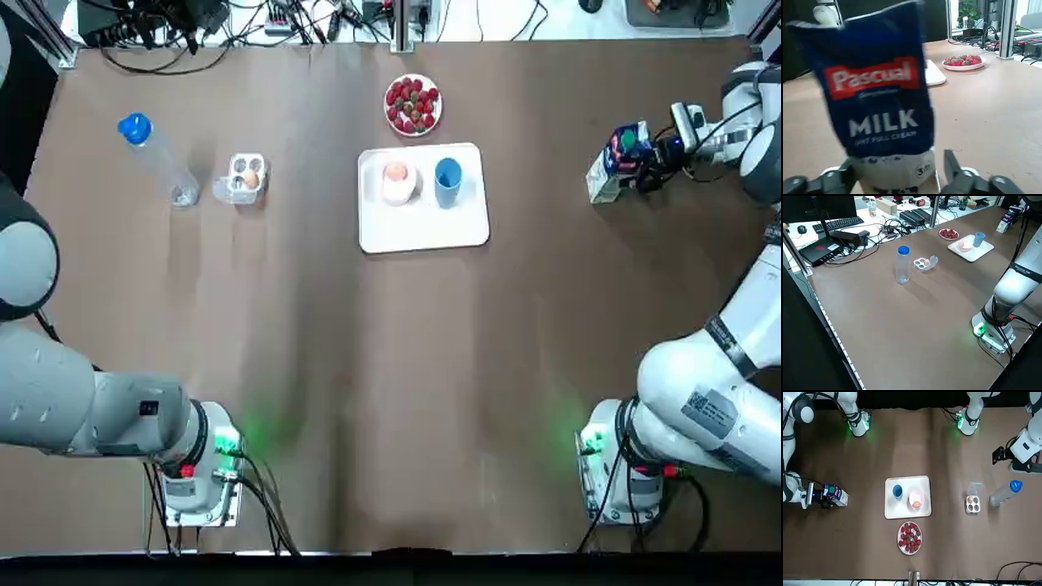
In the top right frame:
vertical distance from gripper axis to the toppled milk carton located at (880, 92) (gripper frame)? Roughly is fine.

Up by 65 mm.

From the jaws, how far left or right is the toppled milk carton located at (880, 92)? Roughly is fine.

Left by 10 mm.

